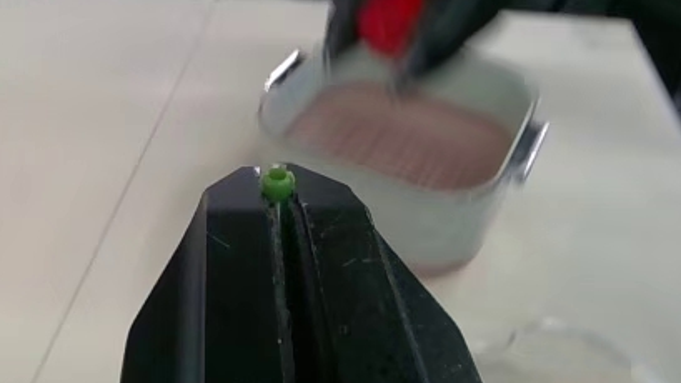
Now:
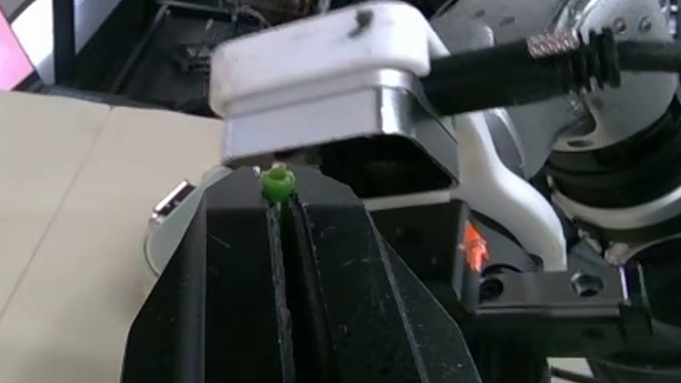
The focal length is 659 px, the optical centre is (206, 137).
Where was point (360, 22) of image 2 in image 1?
moved
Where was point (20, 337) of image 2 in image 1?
[146, 209]
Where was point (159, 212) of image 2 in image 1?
[271, 85]
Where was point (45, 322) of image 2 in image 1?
[168, 195]
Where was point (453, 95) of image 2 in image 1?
moved
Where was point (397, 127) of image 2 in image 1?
moved
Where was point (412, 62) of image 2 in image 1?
moved
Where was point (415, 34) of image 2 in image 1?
moved
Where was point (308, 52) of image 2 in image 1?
moved
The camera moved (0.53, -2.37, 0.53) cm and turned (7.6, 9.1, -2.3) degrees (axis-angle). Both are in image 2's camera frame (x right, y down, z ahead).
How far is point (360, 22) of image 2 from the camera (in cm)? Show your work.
Same point in image 1: it moved, so can't triangulate
Depth by eye ≈ 12.2 cm
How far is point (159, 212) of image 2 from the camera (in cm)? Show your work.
Same point in image 1: (271, 85)
Lens distortion: small
Without the rotation = (271, 85) rotated by (-7.6, -9.1, 2.3) degrees = (166, 173)
Parallax in y = 173 - 212 = -39 px
Pixels from centre = 173 - 137 = 36 px
Depth = (focal length × move down - pixels from centre × move ahead) / parallax = (659 × (-2.37) - 36 × 0.53) / (-39) = (-1561.83 - 19.08) / (-39) = -1580.91 / (-39) = 40.5 cm
